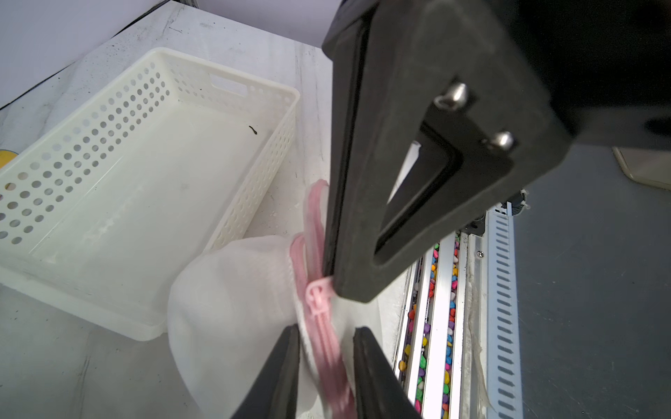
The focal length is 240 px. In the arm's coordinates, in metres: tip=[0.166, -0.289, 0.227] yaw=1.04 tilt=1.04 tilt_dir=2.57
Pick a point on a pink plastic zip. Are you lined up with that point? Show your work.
Pink plastic zip: pixel (319, 295)
Going straight down, the gripper lands at: (330, 339)
Gap right in the image ≈ -0.006 m
Gap up in the image ≈ 0.012 m
Image right, in the arm's axes = (cos(yaw), sin(yaw)) = (cos(1.04), sin(1.04)) = (0.506, 0.862)
Image up, in the arm's axes = (-sin(yaw), cos(yaw)) = (-0.862, 0.506)
Move = gap right · image right + gap up · image up = -0.006 · (0.506, 0.862) + 0.012 · (-0.862, 0.506) = (-0.013, 0.001) m
Goal = tip + move = (0.166, -0.289) + (-0.013, 0.001) = (0.153, -0.288) m
Length of the move = √((-0.013)² + 0.001²) = 0.013 m
Lined up (within 0.02 m)? 0.013 < 0.02, so yes
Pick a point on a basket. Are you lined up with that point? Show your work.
Basket: pixel (261, 174)
Going straight down, the gripper lands at: (330, 339)
Gap right in the image ≈ -0.083 m
Gap up in the image ≈ 0.199 m
Image right, in the arm's axes = (cos(yaw), sin(yaw)) = (cos(1.04), sin(1.04)) = (0.506, 0.862)
Image up, in the arm's axes = (-sin(yaw), cos(yaw)) = (-0.862, 0.506)
Move = gap right · image right + gap up · image up = -0.083 · (0.506, 0.862) + 0.199 · (-0.862, 0.506) = (-0.214, 0.029) m
Goal = tip + move = (0.166, -0.289) + (-0.214, 0.029) = (-0.048, -0.260) m
Length of the move = √((-0.214)² + 0.029²) = 0.216 m
Lined up (within 0.02 m)? 0.216 ≥ 0.02, so no
